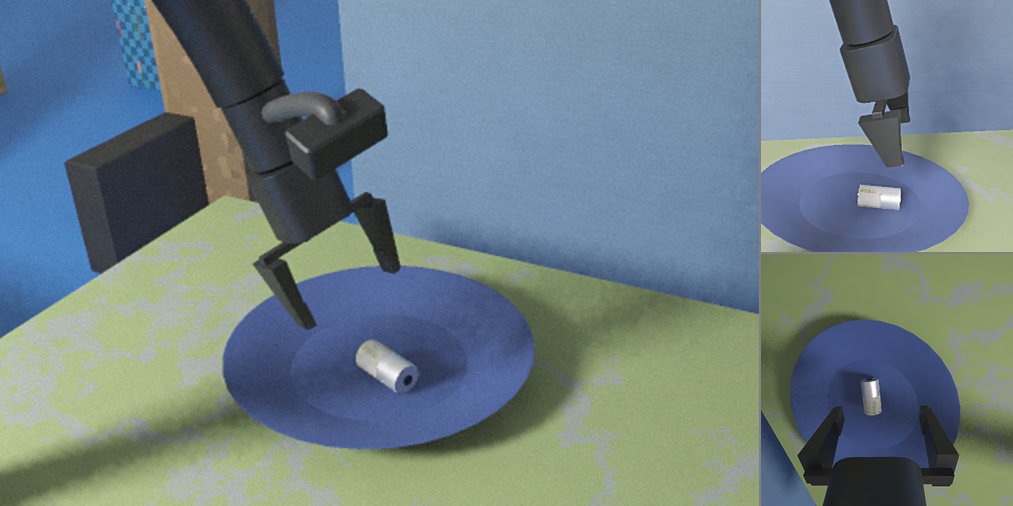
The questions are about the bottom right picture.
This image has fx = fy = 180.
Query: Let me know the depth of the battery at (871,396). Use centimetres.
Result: 25.7 centimetres.
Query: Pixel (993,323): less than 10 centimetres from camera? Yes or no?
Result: No.
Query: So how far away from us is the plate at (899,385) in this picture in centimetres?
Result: 27.0 centimetres.
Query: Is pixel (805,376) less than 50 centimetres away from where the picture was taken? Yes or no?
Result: Yes.
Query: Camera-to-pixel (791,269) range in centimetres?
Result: 26.6 centimetres.
